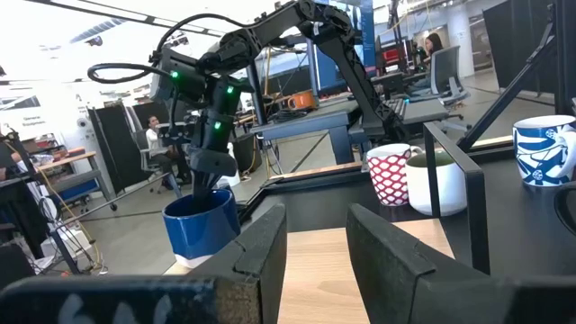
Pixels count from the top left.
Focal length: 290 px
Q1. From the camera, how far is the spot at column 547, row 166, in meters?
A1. Roughly 0.469 meters

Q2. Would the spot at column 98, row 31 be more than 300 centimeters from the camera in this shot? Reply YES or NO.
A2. YES

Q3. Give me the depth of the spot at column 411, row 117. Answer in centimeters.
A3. Roughly 110.7 centimeters

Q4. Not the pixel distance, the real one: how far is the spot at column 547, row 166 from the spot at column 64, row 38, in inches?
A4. Roughly 220.6 inches

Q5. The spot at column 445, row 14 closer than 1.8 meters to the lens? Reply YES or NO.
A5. NO

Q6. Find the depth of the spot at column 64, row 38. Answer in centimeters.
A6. Roughly 421.9 centimeters

